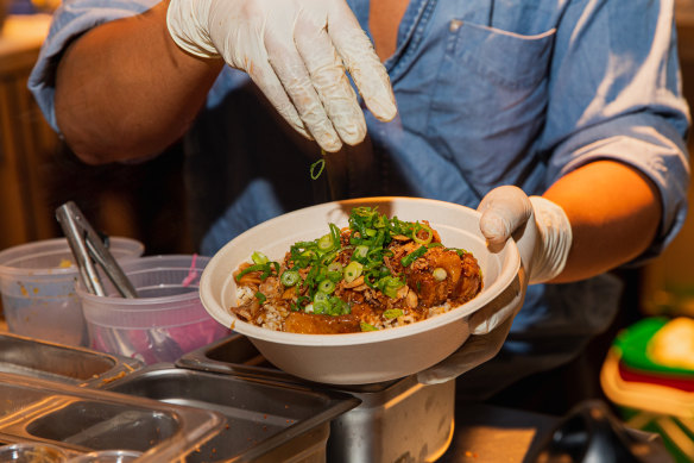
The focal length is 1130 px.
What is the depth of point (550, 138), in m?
1.10
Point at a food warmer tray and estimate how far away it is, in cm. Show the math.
Location: (245, 413)
Opposite edges: (107, 385), (328, 432)
Size in pixels = sqrt((328 - 107)**2 + (432 - 385)**2) = 226 px
Physical size ~ 16.2 cm
Distance from the camera = focal length * physical size / size in pixels = 1130 * 16.2 / 226 = 81.0 cm
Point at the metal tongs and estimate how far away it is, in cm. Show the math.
Location: (92, 252)
Opposite edges: (61, 206), (122, 296)
Size in pixels = sqrt((122 - 61)**2 + (296 - 206)**2) = 109 px
Physical size ~ 8.9 cm
Distance from the camera = focal length * physical size / size in pixels = 1130 * 8.9 / 109 = 92.3 cm
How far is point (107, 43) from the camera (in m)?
0.99
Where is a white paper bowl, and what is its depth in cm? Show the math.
Location: (373, 343)
Opposite edges: (207, 307), (511, 281)
Size in pixels = sqrt((511 - 207)**2 + (307 - 281)**2) = 305 px
Physical size ~ 20.1 cm
Distance from the camera = focal length * physical size / size in pixels = 1130 * 20.1 / 305 = 74.5 cm
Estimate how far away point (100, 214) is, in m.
1.09
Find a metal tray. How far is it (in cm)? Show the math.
Location: (364, 425)
Opposite edges: (188, 354), (449, 439)
Size in pixels = sqrt((449 - 188)**2 + (439 - 354)**2) = 274 px
Physical size ~ 19.8 cm
Distance from the camera = focal length * physical size / size in pixels = 1130 * 19.8 / 274 = 81.7 cm
